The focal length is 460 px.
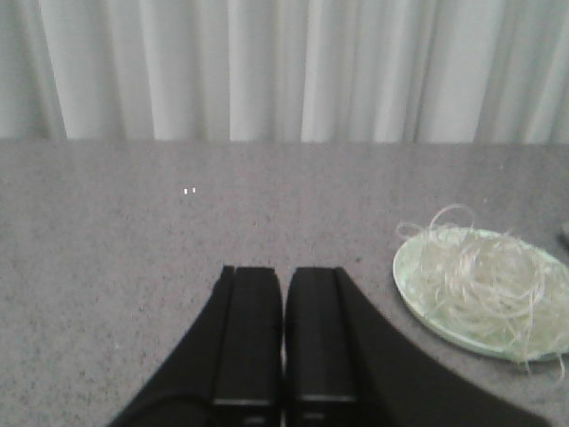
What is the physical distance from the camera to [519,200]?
2.117 ft

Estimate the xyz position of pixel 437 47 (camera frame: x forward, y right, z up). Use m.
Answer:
(0.758, 0.252, 0.273)

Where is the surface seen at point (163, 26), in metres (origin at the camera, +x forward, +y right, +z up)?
(0.722, -0.190, 0.294)

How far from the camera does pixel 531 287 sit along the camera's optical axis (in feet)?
1.320

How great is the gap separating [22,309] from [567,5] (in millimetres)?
836

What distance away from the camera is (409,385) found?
70mm

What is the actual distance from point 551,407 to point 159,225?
0.448 metres

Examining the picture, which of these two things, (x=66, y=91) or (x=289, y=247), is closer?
(x=289, y=247)

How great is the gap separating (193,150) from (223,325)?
723 mm

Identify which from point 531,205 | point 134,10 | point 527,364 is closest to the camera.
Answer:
point 527,364

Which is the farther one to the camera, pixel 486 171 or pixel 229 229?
pixel 486 171

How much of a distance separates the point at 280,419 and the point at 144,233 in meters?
0.526

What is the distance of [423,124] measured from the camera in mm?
836

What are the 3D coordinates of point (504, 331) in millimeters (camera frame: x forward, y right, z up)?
(397, 184, -99)

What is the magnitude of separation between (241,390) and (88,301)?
450 millimetres

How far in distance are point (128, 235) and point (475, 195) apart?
46.9cm

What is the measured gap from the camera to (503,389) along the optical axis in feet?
1.279

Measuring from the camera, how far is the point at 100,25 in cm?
73.7

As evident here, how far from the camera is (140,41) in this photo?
741 mm

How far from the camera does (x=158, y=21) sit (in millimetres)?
716

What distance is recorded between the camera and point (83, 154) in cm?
77.1

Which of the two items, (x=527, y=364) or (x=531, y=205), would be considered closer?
(x=527, y=364)

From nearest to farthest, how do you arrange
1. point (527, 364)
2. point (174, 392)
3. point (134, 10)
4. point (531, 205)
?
point (174, 392), point (527, 364), point (531, 205), point (134, 10)
